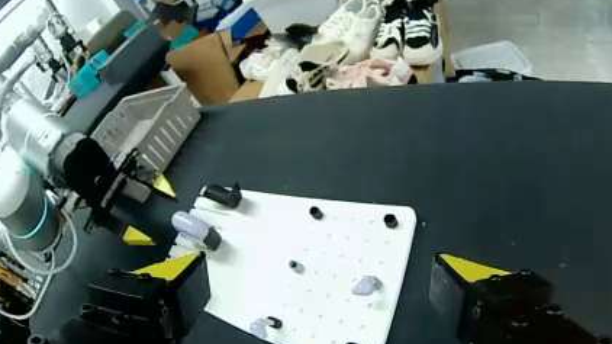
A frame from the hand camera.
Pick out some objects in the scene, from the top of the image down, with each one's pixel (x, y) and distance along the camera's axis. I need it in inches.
1. white sneaker: [360, 37], 36.2 in
2. black and white sneaker: [422, 45], 30.6 in
3. white sneaker: [315, 61], 32.6 in
4. cardboard box: [203, 64], 63.4 in
5. white plastic basket: [157, 122], 19.5 in

